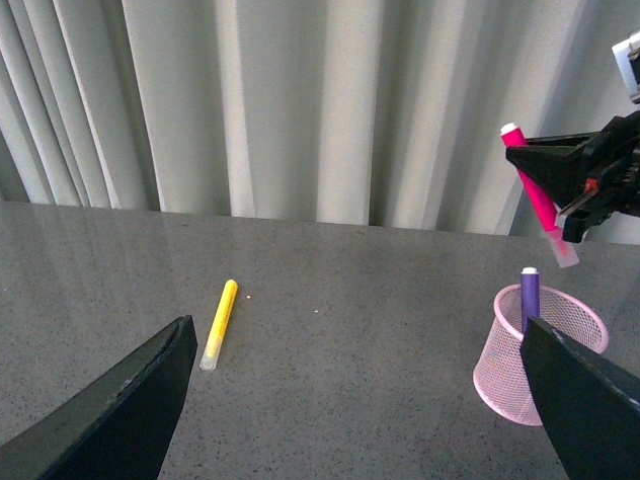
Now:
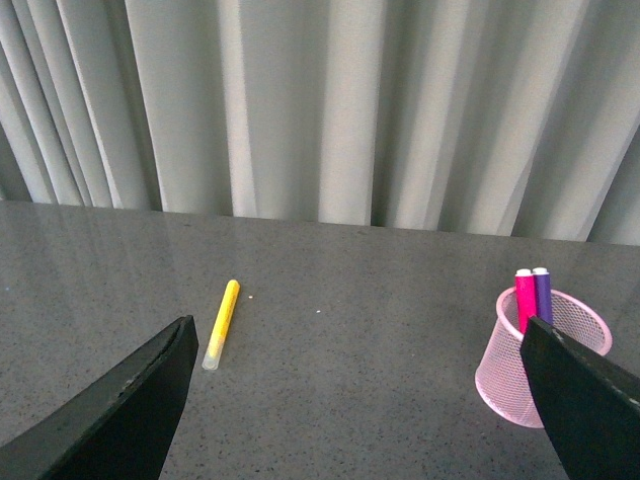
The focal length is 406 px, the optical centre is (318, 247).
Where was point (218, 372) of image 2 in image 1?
[216, 372]
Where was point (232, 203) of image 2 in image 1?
[230, 203]
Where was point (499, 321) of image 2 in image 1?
[497, 320]
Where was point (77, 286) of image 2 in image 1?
[75, 286]
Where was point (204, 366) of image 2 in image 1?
[202, 366]
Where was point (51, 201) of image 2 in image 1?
[48, 201]
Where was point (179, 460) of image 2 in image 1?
[177, 460]
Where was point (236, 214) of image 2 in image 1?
[234, 214]
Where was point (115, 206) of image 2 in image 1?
[113, 206]
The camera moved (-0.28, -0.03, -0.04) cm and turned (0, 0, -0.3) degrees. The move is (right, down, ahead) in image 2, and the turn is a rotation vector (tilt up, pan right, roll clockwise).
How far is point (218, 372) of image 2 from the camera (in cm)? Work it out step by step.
In image 1: (216, 372)
Lens distortion: small
Without the rotation = (216, 372) rotated by (0, 0, 0.3) degrees = (215, 371)
Disparity in x = 215 − 218 = -3 px, too small to triangulate
Depth by eye ≈ 40.2 cm
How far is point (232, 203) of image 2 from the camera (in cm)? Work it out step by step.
In image 1: (230, 203)
Lens distortion: small
Without the rotation = (230, 203) rotated by (0, 0, 0.3) degrees = (230, 203)
Disparity in x = 230 − 232 = -2 px, too small to triangulate
Depth by eye ≈ 70.4 cm
